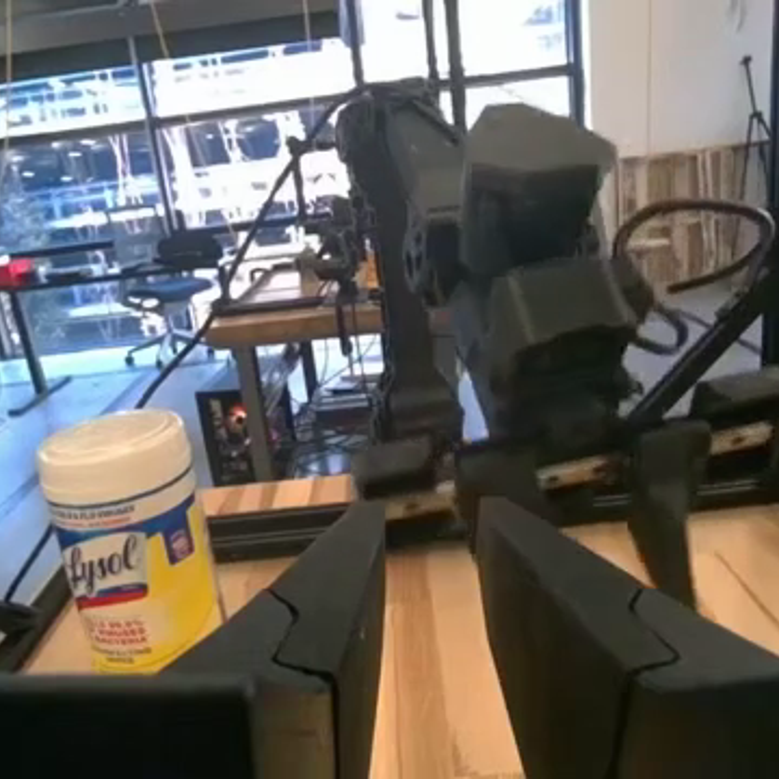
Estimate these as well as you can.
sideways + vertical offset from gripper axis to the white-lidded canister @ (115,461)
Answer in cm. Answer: Left 18.3 centimetres and down 14.5 centimetres
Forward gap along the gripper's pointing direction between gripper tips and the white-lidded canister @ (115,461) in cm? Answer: 32.7 centimetres
